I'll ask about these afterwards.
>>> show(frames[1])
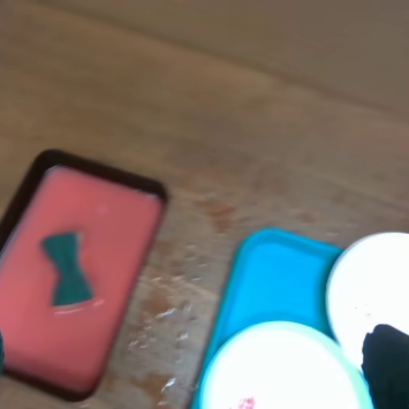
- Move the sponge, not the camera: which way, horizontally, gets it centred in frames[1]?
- Right.
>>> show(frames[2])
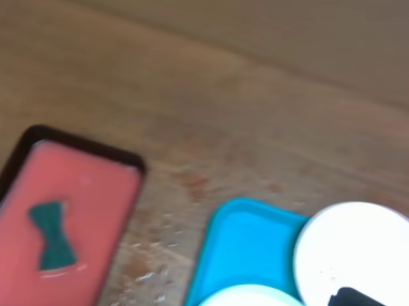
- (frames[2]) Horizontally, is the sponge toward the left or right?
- Left.
